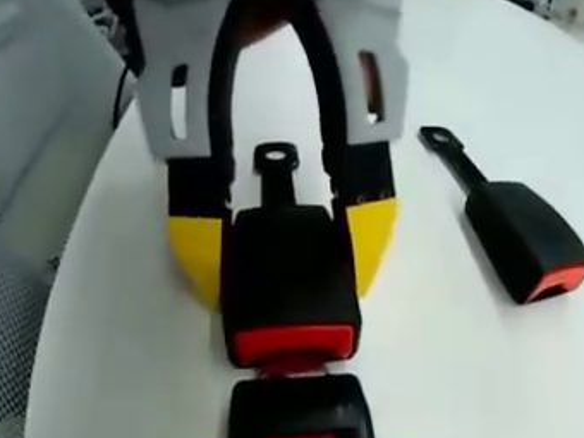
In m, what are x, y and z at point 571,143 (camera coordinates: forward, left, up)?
(0.289, -0.282, 0.095)

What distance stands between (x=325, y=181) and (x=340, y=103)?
94mm

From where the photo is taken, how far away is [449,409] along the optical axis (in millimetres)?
124

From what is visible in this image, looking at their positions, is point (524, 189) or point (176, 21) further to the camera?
point (524, 189)

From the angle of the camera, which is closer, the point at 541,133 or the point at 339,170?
the point at 339,170

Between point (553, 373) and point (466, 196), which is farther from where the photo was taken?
point (466, 196)

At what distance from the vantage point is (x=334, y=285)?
5.20 inches

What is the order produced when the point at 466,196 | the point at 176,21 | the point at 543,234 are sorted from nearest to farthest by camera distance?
1. the point at 176,21
2. the point at 543,234
3. the point at 466,196

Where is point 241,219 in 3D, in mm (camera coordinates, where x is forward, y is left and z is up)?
(162, 23, 0)

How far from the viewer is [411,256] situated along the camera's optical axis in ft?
0.588

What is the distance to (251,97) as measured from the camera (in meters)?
0.298

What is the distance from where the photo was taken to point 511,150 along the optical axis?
260mm

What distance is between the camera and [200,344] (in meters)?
0.146

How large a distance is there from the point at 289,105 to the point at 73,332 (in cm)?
22.5

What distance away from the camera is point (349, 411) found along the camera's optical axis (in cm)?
10.7

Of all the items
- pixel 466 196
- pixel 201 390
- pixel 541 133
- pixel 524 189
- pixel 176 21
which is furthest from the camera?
pixel 541 133

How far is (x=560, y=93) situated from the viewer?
390 millimetres

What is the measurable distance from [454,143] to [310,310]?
0.185 meters

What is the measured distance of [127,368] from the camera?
0.137 m

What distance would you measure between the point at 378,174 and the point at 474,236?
0.095m

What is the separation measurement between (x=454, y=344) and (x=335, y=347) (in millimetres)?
61

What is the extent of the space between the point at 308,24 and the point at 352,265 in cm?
9.5

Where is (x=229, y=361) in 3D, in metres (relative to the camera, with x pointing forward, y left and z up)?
(0.141, 0.026, -0.058)
